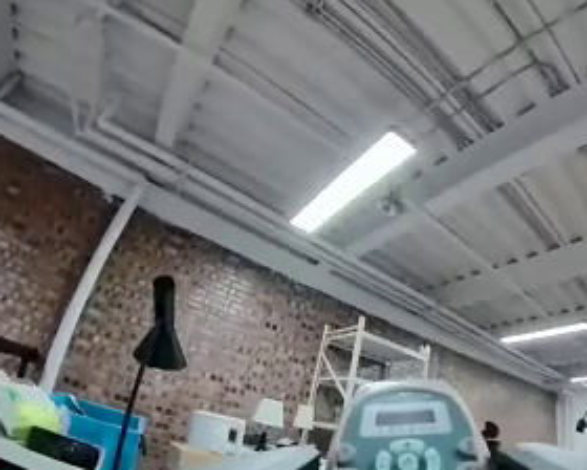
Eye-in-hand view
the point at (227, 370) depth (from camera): 263.2 centimetres
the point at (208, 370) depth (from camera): 256.8 centimetres
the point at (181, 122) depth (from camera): 245.4 centimetres
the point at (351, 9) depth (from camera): 163.5 centimetres
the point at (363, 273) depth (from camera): 330.0 centimetres
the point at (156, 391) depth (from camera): 232.7 centimetres
